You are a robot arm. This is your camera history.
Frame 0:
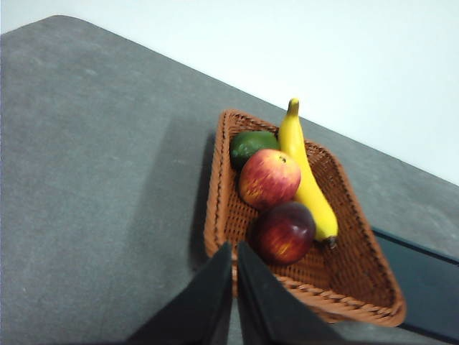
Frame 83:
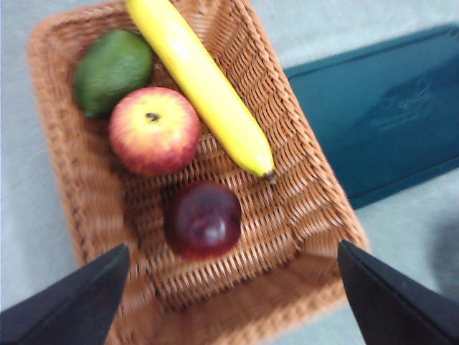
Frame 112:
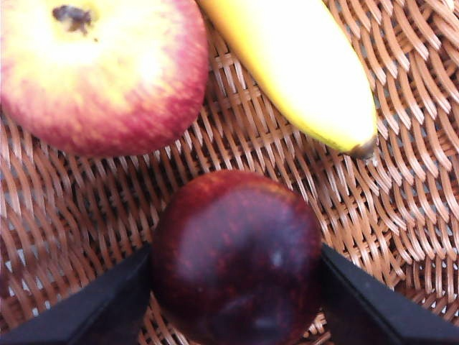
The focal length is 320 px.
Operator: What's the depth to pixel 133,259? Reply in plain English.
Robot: The depth is 10.7 cm.
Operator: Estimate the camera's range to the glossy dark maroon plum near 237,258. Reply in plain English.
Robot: The depth is 9.2 cm.
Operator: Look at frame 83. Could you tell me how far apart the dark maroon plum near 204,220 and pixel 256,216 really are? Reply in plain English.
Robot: Roughly 8.0 cm in a straight line.
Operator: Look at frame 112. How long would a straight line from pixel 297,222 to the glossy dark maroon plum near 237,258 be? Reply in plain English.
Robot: 2.2 cm
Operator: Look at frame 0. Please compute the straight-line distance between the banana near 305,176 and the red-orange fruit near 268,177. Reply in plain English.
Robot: That's roughly 8.5 cm.
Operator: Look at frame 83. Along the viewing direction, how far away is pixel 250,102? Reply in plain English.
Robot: I'd say 31.4 cm.
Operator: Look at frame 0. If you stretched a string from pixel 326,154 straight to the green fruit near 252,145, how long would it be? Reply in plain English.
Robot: Somewhere around 14.3 cm.
